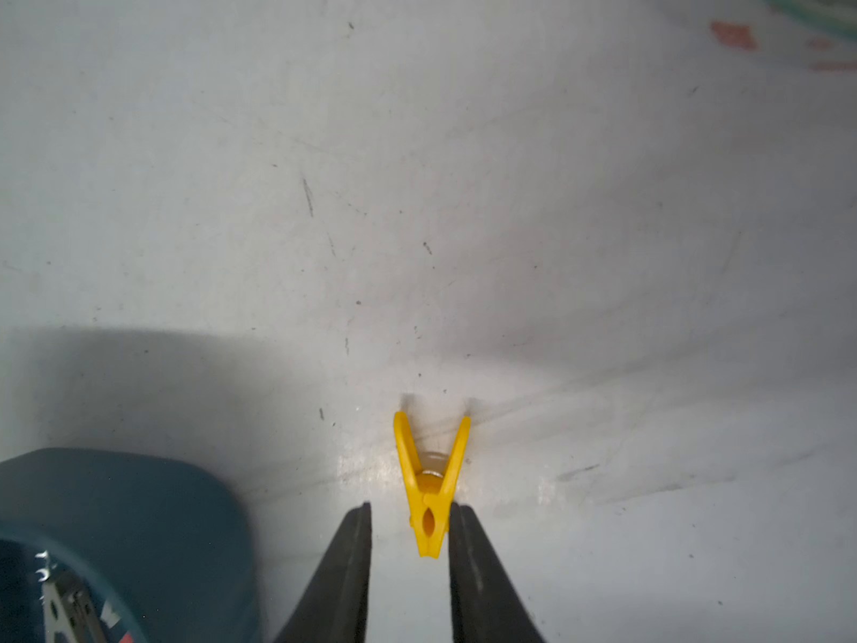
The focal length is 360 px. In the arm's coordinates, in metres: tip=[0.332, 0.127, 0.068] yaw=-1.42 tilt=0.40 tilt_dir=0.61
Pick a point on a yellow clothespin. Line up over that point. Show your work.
Yellow clothespin: at (430, 484)
Spot straight below the gripper: (437, 440)
Error right in the image ≈ -0.002 m
Error up in the image ≈ -0.014 m
Image right, in the arm's axes = (cos(yaw), sin(yaw)) = (cos(-1.42), sin(-1.42)) = (0.150, -0.989)
Image up, in the arm's axes = (-sin(yaw), cos(yaw)) = (0.989, 0.150)
Move = error right · image right + error up · image up = -0.002 · (0.150, -0.989) + (-0.014) · (0.989, 0.150) = (-0.014, 0.000) m
New position = tip + move = (0.332, 0.127) + (-0.014, 0.000) = (0.318, 0.127) m
Length of the move = √((-0.014)² + 0.000²) = 0.014 m
Lined up before the move (within 0.02 m)? 0.014 < 0.02, so yes
